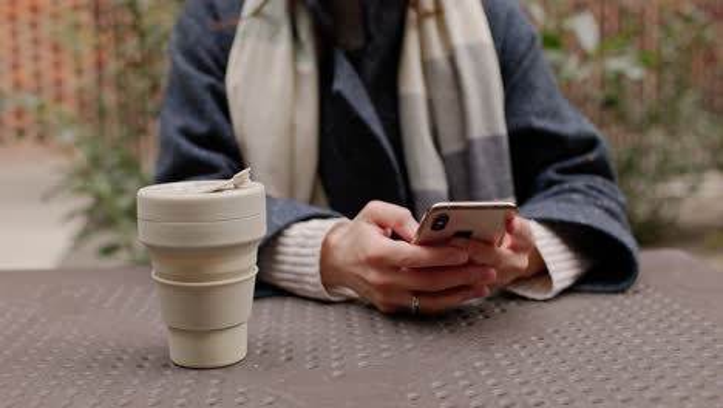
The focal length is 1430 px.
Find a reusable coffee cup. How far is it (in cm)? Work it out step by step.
Pixel: (204, 263)
Edge pixels: (201, 181), (207, 367)
Size in the image = √((207 − 201)² + (367 − 181)²) = 186 px
Actual size ≈ 13.0 cm
Depth = focal length × actual size / size in the image = 1430 × 13.0 / 186 = 99.9 cm
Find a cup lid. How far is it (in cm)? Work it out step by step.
Pixel: (200, 201)
Edge pixels: (138, 204), (264, 200)
Size in the image = √((264 − 138)² + (204 − 200)²) = 126 px
Actual size ≈ 8.6 cm
Depth = focal length × actual size / size in the image = 1430 × 8.6 / 126 = 97.6 cm
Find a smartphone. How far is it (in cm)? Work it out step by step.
Pixel: (464, 221)
Edge pixels: (417, 231), (516, 210)
Size in the image = √((516 − 417)² + (231 − 210)²) = 101 px
Actual size ≈ 7.7 cm
Depth = focal length × actual size / size in the image = 1430 × 7.7 / 101 = 109.0 cm
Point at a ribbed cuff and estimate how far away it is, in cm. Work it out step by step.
Pixel: (300, 261)
Edge pixels: (283, 231), (326, 300)
Size in the image = √((326 − 283)² + (300 − 231)²) = 81 px
Actual size ≈ 7.2 cm
Depth = focal length × actual size / size in the image = 1430 × 7.2 / 81 = 127.1 cm
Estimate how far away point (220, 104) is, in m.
1.396
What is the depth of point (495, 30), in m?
1.473
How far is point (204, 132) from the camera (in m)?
1.358
